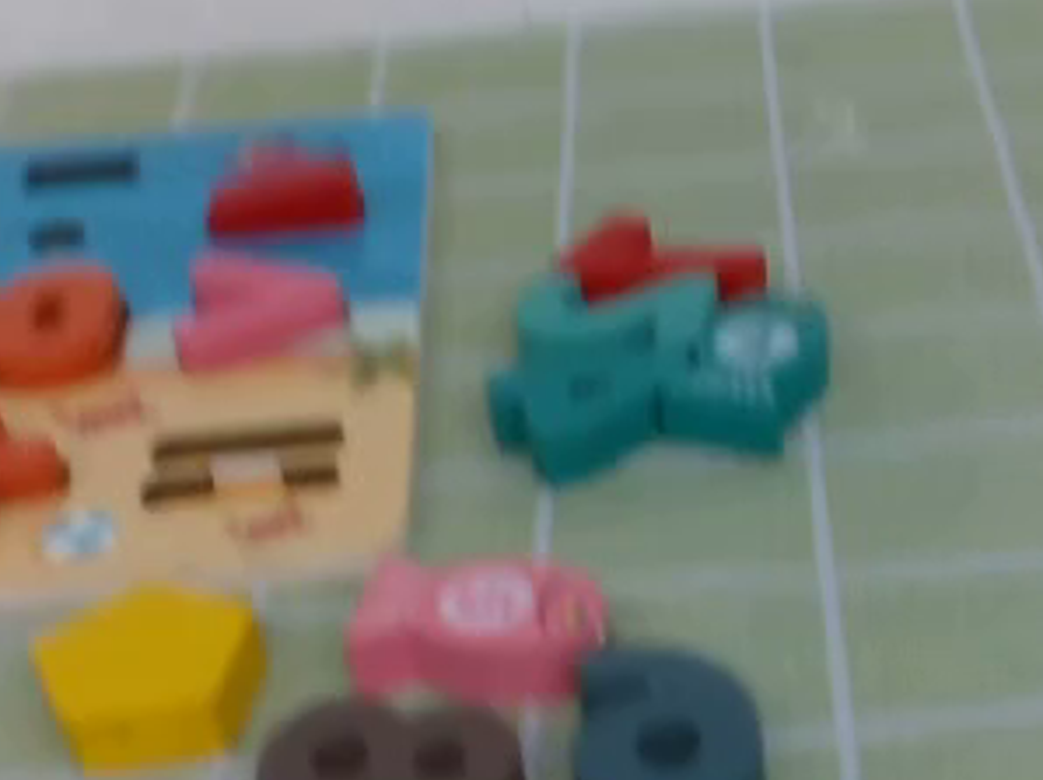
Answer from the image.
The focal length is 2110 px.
> What's the depth of the pentagon at 152,666 in this frame in centimeters?
Close to 32.4cm.
> How wide is the pentagon at 152,666, so I know how far to open the claw in centimeters?
3.5cm wide.
